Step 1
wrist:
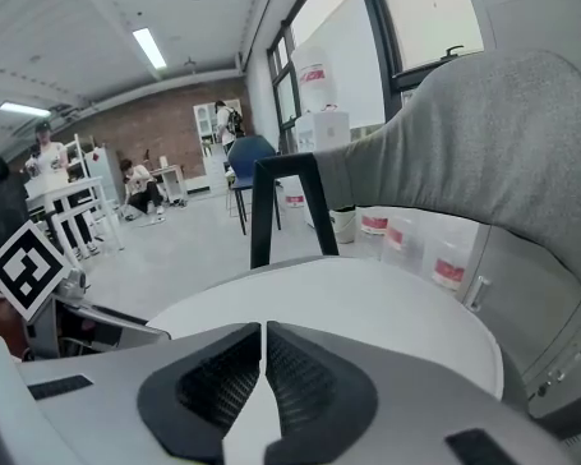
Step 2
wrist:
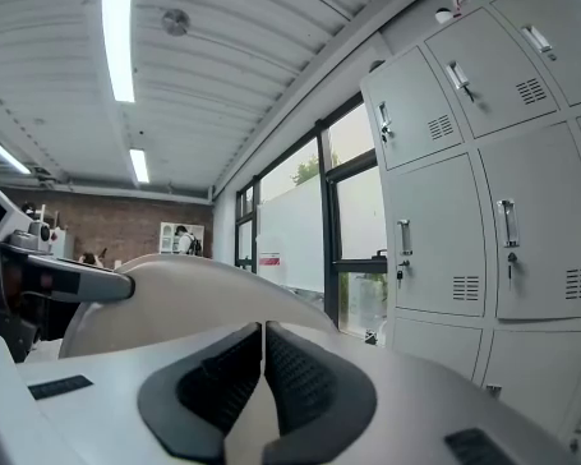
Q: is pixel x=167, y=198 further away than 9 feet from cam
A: Yes
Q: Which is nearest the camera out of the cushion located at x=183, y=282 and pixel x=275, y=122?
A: The cushion located at x=183, y=282
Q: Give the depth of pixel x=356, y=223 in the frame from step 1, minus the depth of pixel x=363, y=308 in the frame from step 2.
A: -1.3 feet
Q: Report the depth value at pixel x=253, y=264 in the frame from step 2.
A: 10.7 feet
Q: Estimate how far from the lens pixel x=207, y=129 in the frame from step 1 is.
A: 12.0 feet
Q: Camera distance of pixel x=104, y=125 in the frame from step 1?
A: 9.3 feet
